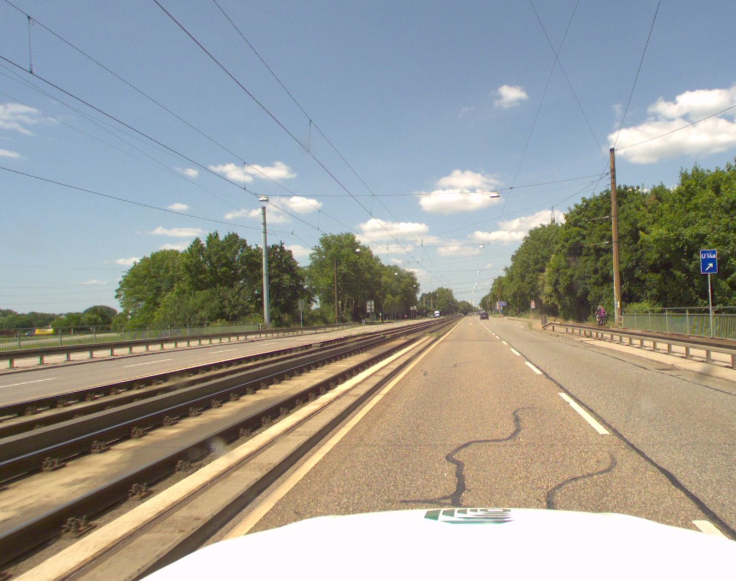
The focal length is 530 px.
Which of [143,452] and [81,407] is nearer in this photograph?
[143,452]

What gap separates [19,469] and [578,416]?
6297 mm

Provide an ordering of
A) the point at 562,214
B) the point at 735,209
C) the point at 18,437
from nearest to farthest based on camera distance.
the point at 18,437
the point at 735,209
the point at 562,214

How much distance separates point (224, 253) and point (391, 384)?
4893cm

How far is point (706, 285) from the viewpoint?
22677mm

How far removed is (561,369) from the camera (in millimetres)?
12541

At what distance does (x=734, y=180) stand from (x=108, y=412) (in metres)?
28.1

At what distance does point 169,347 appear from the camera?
107 feet

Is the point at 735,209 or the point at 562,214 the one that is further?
the point at 562,214

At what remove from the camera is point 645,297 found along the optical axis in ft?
105

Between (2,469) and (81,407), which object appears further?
(81,407)

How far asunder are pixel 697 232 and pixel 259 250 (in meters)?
45.7

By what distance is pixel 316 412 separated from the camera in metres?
7.57

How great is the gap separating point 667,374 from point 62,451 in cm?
1075

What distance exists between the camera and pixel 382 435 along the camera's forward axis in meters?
6.60

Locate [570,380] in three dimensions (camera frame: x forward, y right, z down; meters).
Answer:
(10.45, 4.25, 1.85)

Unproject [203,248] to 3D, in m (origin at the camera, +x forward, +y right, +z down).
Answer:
(58.68, -16.15, -4.14)

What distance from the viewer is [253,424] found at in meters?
7.32

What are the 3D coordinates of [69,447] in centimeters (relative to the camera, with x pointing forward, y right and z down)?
(646, -318, 172)

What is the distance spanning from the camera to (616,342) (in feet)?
66.4

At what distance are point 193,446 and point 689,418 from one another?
608 cm

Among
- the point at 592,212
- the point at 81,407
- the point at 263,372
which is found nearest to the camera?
the point at 81,407

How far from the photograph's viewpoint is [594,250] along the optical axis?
132ft
